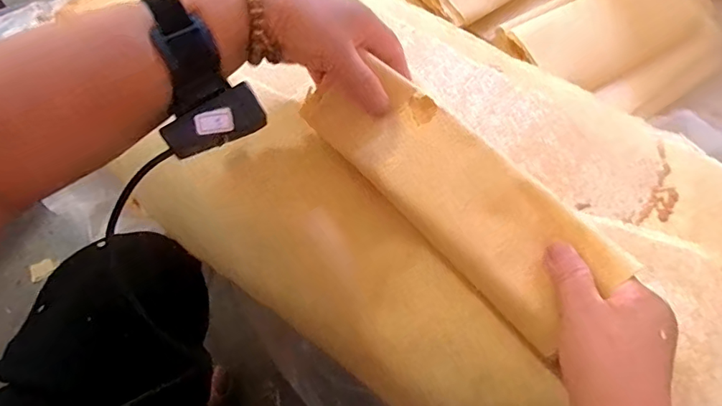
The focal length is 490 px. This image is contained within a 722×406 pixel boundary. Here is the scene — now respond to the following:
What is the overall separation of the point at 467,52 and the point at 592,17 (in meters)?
0.186

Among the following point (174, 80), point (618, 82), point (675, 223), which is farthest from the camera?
point (618, 82)

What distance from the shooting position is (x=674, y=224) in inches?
16.50

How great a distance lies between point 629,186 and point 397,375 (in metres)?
0.263

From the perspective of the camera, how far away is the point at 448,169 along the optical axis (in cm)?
37.1

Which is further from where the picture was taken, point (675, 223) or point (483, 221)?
point (675, 223)

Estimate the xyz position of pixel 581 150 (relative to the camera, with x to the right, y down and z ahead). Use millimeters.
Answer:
(204, -48, 454)

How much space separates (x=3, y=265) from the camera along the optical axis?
944mm

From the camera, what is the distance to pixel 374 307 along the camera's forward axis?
1.286ft

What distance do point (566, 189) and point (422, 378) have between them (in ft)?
0.678

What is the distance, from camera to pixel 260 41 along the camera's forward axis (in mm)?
348

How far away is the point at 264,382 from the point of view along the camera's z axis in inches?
35.50

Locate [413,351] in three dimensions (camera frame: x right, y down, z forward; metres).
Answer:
(0.041, 0.116, 0.386)

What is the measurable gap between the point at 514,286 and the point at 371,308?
0.367ft

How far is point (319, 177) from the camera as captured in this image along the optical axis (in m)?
0.419

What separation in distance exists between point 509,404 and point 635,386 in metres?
0.111

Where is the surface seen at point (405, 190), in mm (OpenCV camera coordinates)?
(34, -10, 381)

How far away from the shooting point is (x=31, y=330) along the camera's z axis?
527 millimetres

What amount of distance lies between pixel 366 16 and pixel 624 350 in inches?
11.30

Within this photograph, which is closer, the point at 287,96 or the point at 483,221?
the point at 483,221

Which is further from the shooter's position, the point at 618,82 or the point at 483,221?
the point at 618,82

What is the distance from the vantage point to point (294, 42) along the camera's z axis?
1.174 ft

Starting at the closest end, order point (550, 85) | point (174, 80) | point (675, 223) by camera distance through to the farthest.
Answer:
point (174, 80) < point (675, 223) < point (550, 85)
